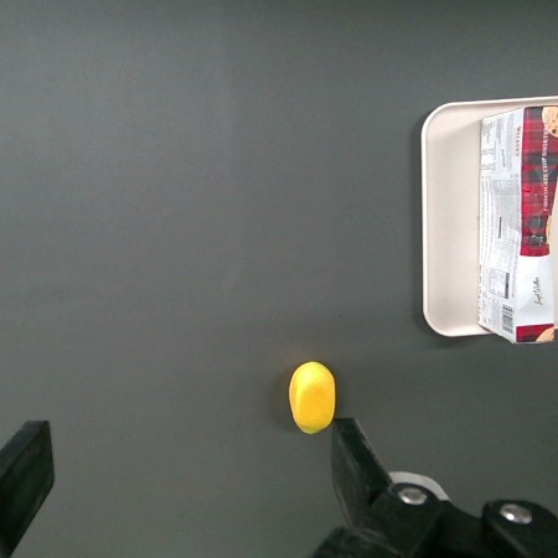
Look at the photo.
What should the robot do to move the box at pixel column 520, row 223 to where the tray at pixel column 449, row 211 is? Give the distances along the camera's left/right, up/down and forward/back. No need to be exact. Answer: 2 in left, then 1 in up, then 2 in forward
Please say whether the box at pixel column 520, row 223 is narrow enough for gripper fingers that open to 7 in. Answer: Yes
